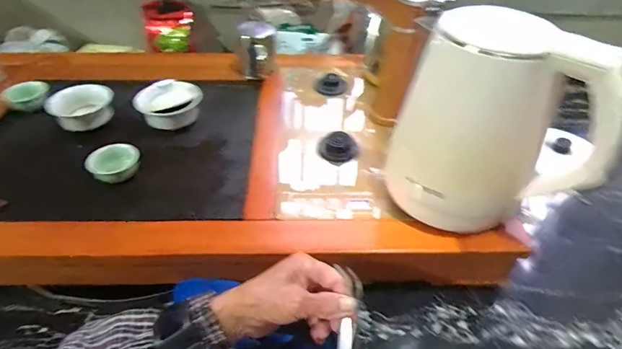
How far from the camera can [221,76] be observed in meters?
0.803

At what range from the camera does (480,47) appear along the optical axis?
0.368 m

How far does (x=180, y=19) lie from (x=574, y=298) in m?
0.847

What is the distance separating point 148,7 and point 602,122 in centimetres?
87.8

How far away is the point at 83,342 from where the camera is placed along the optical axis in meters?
0.340

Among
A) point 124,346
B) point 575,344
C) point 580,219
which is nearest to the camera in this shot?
point 124,346

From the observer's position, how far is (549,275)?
50.2cm

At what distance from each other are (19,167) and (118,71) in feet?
0.936

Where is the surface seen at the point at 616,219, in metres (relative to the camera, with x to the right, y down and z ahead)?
(0.428, 0.063, 0.571)

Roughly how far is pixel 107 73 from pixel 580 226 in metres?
0.829

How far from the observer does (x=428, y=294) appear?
1.575 ft

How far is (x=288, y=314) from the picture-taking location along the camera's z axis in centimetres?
34.4

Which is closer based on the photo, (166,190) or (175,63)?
(166,190)

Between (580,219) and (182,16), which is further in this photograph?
(182,16)

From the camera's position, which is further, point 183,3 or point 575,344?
point 183,3

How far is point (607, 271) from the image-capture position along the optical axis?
0.509 m

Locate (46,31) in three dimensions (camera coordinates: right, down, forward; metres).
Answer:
(-0.626, -0.339, 0.965)

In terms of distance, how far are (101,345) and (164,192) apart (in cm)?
25.7

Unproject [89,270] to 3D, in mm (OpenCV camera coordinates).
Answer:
(-251, 108, 460)

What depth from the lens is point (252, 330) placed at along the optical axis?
1.177 ft

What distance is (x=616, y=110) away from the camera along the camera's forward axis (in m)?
0.339

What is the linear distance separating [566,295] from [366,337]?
0.819ft

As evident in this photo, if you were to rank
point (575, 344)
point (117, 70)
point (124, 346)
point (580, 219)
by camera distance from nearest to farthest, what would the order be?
1. point (124, 346)
2. point (575, 344)
3. point (580, 219)
4. point (117, 70)
